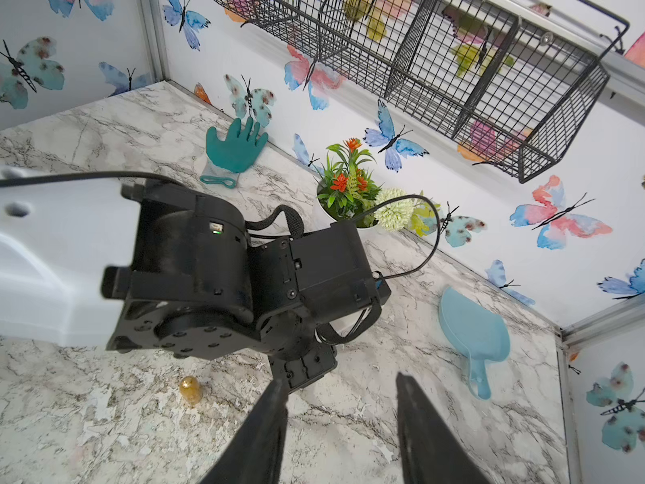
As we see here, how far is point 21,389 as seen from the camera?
31.6 centimetres

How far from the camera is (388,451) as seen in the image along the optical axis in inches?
14.44

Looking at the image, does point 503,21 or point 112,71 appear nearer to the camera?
point 503,21

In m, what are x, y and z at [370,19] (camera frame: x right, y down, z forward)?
(0.082, -0.351, 0.453)

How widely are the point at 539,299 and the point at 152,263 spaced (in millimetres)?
746

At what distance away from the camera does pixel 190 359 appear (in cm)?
37.1

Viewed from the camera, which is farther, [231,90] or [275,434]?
[231,90]

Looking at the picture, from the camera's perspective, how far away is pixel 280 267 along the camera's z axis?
182 mm

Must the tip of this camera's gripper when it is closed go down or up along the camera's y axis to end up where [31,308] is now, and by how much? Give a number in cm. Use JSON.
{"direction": "up", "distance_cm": 2.9}

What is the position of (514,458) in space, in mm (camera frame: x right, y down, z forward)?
(295, 309, 403)

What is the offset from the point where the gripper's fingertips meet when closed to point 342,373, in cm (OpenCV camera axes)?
(2.6, 13.5, 31.5)

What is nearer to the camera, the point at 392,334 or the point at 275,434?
the point at 275,434

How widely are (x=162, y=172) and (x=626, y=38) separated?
0.743 meters

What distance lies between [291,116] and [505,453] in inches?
28.32

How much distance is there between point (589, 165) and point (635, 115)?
0.078 metres

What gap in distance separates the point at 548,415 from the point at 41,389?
73.2cm

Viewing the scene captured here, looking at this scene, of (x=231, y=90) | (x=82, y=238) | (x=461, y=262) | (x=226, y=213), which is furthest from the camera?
(x=231, y=90)

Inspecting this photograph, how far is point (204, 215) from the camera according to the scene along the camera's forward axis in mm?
146

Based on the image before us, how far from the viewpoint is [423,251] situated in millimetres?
610

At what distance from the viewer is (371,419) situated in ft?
1.260

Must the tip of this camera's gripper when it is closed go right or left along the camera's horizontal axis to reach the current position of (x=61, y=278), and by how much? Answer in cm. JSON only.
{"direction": "left", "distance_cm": 9.3}

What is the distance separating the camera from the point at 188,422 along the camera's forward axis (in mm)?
333

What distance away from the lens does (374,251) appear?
56.8 cm

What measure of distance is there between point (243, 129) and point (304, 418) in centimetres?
59.8

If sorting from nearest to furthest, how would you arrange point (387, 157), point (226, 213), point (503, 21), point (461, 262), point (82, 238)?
point (82, 238) → point (226, 213) → point (503, 21) → point (387, 157) → point (461, 262)

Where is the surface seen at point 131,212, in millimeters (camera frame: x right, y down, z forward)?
(-82, -12, 120)

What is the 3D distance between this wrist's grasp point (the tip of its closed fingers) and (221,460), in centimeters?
4.2
